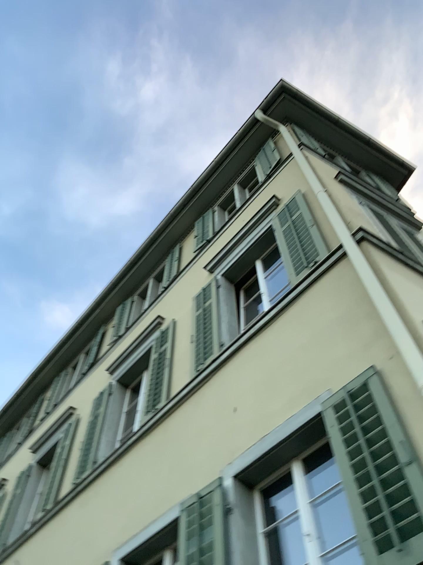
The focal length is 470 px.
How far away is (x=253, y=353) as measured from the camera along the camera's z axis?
4.48 m

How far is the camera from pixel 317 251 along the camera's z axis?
181 inches

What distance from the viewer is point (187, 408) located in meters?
4.93

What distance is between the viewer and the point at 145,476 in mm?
4523

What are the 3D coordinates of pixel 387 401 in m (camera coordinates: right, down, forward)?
(1.06, 0.74, 2.82)

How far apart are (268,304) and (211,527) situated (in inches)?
83.4

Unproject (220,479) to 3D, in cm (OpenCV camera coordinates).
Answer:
(8, 155, 363)

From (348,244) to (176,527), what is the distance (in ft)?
9.31

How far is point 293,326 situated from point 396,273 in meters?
1.02

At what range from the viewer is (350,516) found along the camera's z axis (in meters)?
2.58

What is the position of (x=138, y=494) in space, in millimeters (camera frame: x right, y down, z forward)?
(-674, 2034, 4418)

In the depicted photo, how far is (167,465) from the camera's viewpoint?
4469mm

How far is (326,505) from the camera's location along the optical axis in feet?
12.9

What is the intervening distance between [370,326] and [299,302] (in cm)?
103

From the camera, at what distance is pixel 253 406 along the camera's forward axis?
13.0ft

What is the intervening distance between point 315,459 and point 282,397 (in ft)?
1.82

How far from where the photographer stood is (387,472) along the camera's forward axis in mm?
2500
